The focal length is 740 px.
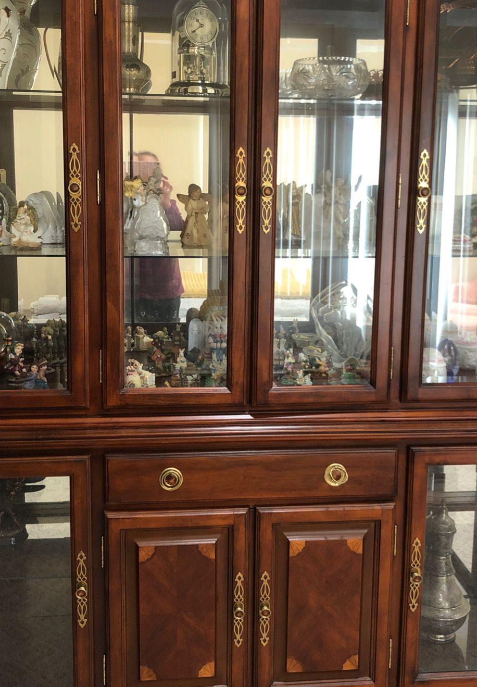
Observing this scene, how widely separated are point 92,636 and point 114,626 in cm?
6

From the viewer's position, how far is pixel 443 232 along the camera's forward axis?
1887 millimetres

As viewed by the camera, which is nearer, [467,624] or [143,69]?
[143,69]

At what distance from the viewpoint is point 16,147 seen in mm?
1756

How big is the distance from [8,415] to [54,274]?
1.18ft

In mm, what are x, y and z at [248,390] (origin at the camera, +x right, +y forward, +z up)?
(24, 1863, -116)

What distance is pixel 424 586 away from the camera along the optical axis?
2.02 m

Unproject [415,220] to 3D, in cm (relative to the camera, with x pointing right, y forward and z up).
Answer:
(44, 182, 31)

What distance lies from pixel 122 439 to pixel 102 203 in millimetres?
567

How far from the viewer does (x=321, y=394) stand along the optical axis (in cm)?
187

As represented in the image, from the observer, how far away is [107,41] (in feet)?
5.49

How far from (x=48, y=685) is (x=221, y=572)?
1.72 ft

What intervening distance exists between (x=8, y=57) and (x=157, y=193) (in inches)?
18.7

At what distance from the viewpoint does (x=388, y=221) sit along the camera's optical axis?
1823 mm

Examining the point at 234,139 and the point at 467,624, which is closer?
the point at 234,139

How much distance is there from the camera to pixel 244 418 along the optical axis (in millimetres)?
1859

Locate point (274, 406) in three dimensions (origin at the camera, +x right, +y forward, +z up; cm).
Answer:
(9, 187, -15)

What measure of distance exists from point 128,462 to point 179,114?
2.82ft

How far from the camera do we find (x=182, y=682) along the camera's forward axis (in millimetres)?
1970

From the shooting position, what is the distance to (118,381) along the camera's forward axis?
5.99 ft
